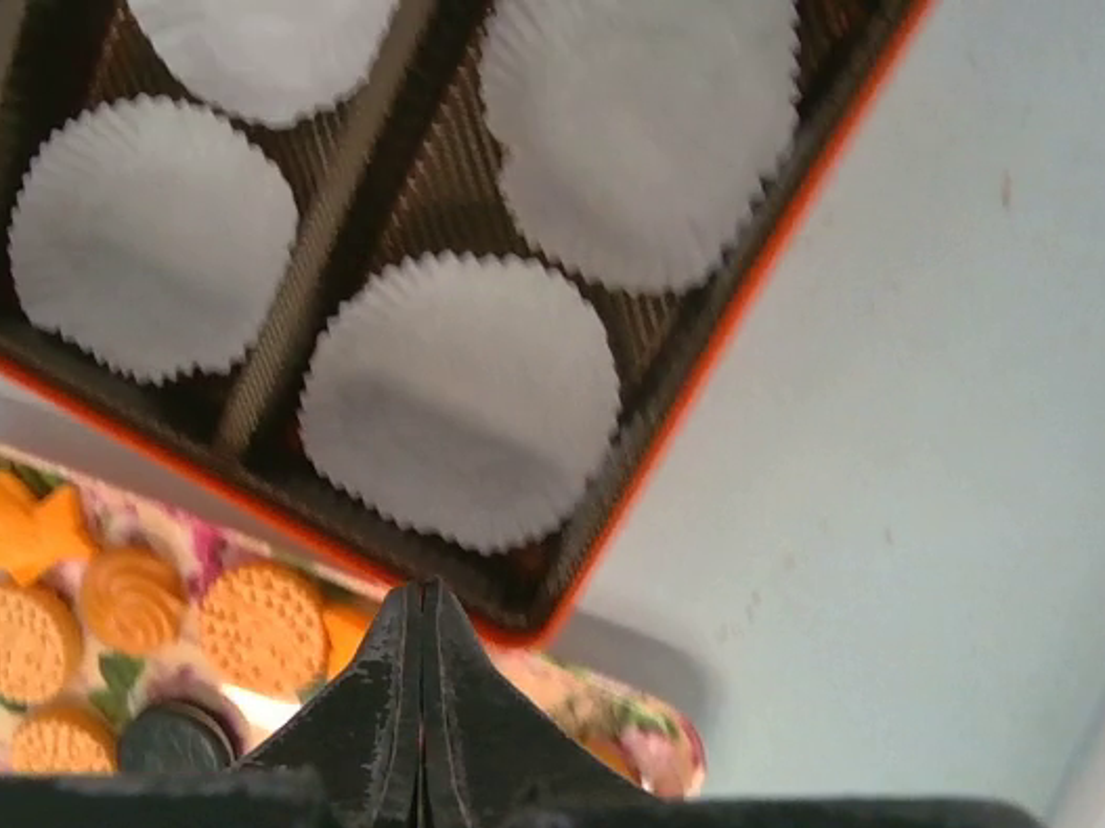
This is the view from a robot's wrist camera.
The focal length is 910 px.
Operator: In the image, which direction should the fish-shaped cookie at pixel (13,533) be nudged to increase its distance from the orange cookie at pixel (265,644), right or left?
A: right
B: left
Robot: B
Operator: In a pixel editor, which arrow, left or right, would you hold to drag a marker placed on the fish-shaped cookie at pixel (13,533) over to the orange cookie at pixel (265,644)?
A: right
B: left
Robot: A
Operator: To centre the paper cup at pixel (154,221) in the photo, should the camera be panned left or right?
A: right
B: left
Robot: B
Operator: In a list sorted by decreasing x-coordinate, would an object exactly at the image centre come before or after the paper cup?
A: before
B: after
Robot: A
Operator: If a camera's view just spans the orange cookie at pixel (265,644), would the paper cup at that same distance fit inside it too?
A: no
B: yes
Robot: A
